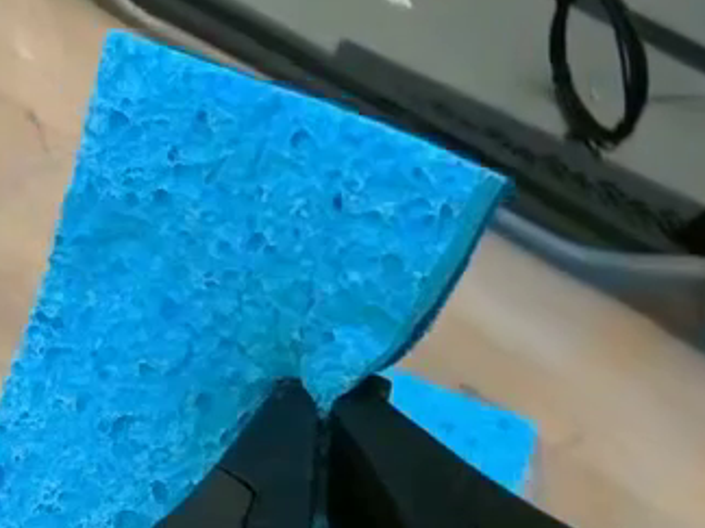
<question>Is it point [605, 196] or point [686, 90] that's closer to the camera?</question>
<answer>That would be point [605, 196].</answer>
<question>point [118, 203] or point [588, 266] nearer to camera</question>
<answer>Point [118, 203] is closer to the camera.</answer>
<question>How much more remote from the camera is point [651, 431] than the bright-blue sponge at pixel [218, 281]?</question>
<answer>by 148 millimetres</answer>
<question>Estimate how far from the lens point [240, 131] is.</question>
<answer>Somewhere near 108 millimetres.</answer>
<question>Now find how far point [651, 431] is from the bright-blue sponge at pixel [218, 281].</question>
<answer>About 200 millimetres apart.</answer>
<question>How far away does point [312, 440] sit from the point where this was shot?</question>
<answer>The camera is 81 millimetres from point [312, 440].</answer>
